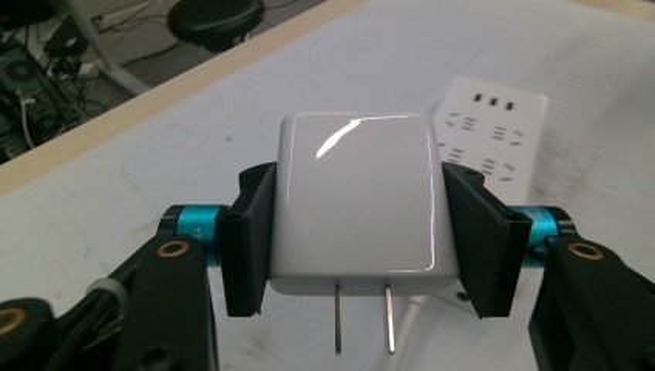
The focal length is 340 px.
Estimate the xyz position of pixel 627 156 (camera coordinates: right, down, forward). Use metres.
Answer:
(0.268, -0.026, 0.297)

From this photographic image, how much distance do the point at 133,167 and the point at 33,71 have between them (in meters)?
1.319

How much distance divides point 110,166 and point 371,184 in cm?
30.7

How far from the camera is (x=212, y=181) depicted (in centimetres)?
29.6

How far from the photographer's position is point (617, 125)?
0.323m

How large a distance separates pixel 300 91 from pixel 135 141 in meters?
0.177

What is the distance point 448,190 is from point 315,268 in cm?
4.4

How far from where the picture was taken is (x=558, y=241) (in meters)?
0.072

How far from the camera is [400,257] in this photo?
0.087 meters

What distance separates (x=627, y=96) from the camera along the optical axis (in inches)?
13.78

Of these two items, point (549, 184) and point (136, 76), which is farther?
point (136, 76)

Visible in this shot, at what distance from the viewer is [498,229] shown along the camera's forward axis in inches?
2.84

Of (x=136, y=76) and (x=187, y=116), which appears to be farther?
(x=136, y=76)

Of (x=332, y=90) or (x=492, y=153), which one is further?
(x=332, y=90)

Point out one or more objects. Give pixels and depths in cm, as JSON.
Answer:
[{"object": "white plug adapter", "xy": [356, 203], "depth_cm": 9.4}, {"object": "strip", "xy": [490, 133], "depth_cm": 27.9}]

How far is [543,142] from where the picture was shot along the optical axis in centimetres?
31.1

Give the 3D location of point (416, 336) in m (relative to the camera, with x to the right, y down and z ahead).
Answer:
(0.056, 0.095, 0.210)

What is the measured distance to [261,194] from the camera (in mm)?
88
